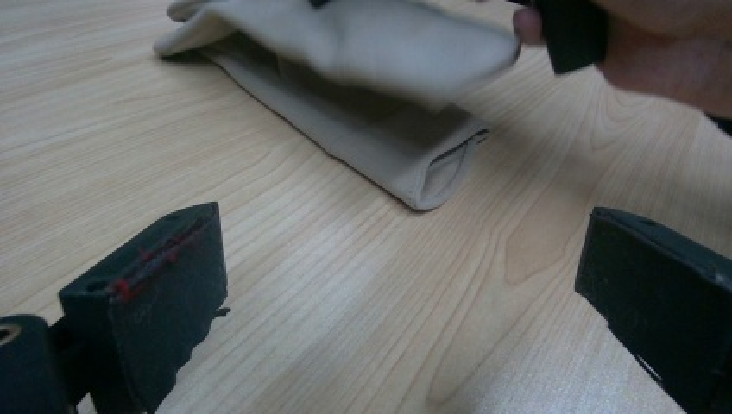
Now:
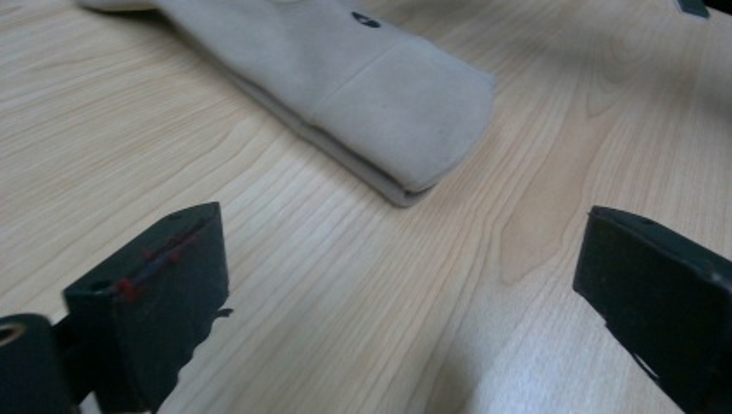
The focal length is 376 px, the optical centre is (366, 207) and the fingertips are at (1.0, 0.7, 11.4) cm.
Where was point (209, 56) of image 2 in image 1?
[254, 92]
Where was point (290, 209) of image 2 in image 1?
[318, 213]
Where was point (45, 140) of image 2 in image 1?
[121, 154]
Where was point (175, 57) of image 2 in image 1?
[229, 95]
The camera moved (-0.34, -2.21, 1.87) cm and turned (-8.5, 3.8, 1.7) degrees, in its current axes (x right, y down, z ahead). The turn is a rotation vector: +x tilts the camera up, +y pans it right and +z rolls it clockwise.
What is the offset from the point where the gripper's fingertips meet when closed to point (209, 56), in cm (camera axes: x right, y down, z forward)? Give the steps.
Same point in image 1: (254, 92)
Lens distortion: small
With the camera's turn undone = (254, 92) rotated by (8.5, -3.8, -1.7) degrees = (214, 28)
Disparity in y = 28 - 56 = -28 px
Pixels from centre = 28 - 207 = -179 px
Depth = (focal length * move down - pixels from centre * move ahead) / disparity = (376 * (-2.21) - (-179) * 1.87) / (-28) = (-830.96 - (-334.73)) / (-28) = -496.23 / (-28) = 17.7 cm
Right of the camera = (x - centre x) * depth / focal length = (209 - 366) * 17.7 / 376 = -7.4 cm
Down from the camera = (y - centre y) * depth / focal length = (56 - 207) * 17.7 / 376 = -7.1 cm
From the fingertips = (right, down, depth) - fingertips = (-7.4, -7.1, 17.7) - (1.0, 0.7, 11.4) = (-8.4, -7.8, 6.3) cm
Between the fingers? no
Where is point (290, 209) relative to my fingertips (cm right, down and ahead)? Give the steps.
Same point in image 1: (318, 213)
Lens distortion: small
With the camera's turn undone = (318, 213) rotated by (8.5, -3.8, -1.7) degrees = (291, 159)
Disparity in y = 159 - 209 = -50 px
Pixels from centre = 159 - 207 = -48 px
Depth = (focal length * move down - pixels from centre * move ahead) / disparity = (376 * (-2.21) - (-48) * 1.87) / (-50) = (-830.96 - (-89.76)) / (-50) = -741.2 / (-50) = 14.8 cm
Right of the camera = (x - centre x) * depth / focal length = (290 - 366) * 14.8 / 376 = -3.0 cm
Down from the camera = (y - centre y) * depth / focal length = (209 - 207) * 14.8 / 376 = 0.1 cm
From the fingertips = (right, down, depth) - fingertips = (-3.0, 0.1, 14.8) - (1.0, 0.7, 11.4) = (-4.0, -0.6, 3.4) cm
Between the fingers? no
